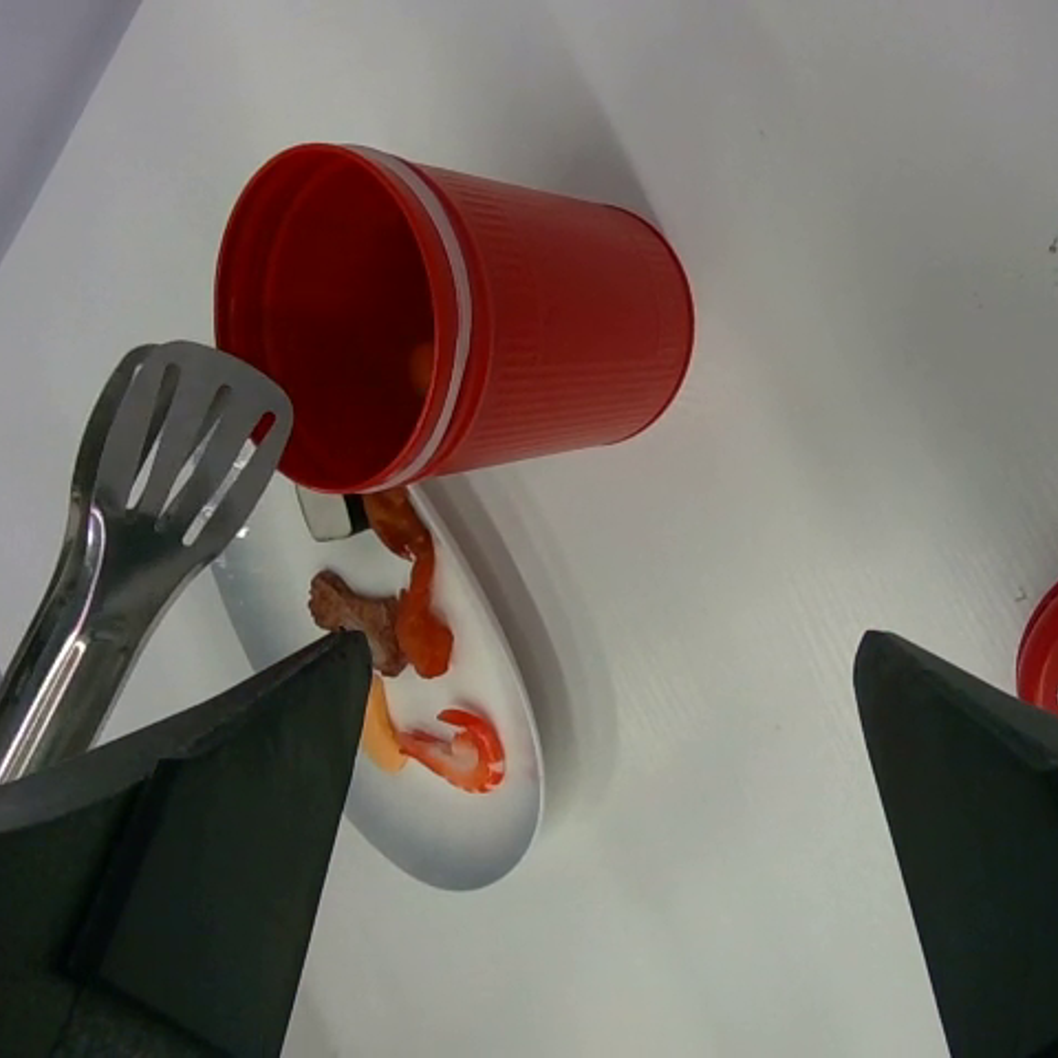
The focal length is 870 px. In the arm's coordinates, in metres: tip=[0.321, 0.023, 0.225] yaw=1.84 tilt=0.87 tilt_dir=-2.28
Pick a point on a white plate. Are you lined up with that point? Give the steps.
White plate: at (457, 838)
Where the gripper would land, going straight down: (923, 504)
Offset right in the image ≈ -0.235 m
Offset up in the image ≈ -0.203 m
Image right, in the arm's axes = (cos(yaw), sin(yaw)) = (cos(1.84), sin(1.84)) = (-0.266, 0.964)
Image up, in the arm's axes = (-sin(yaw), cos(yaw)) = (-0.964, -0.266)
Move = offset right · image right + offset up · image up = -0.235 · (-0.266, 0.964) + (-0.203) · (-0.964, -0.266) = (0.258, -0.173) m
Target = tip + move = (0.321, 0.023) + (0.258, -0.173) = (0.579, -0.150) m
Length of the move = √(0.258² + (-0.173)²) = 0.311 m
Lined up (within 0.02 m)? 0.311 ≥ 0.02, so no
